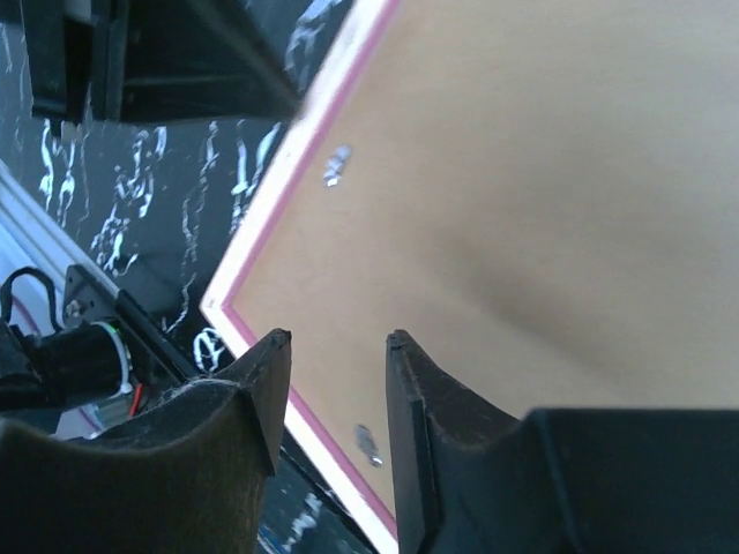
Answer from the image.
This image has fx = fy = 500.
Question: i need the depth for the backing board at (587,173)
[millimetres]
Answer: 189mm

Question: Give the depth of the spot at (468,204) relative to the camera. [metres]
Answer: 0.215m

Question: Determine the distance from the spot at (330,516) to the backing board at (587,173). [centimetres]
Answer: 24.7cm

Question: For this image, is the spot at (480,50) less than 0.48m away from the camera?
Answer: yep

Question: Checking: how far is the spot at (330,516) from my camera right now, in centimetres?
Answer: 30.9cm

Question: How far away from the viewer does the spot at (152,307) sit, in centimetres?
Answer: 38.6cm

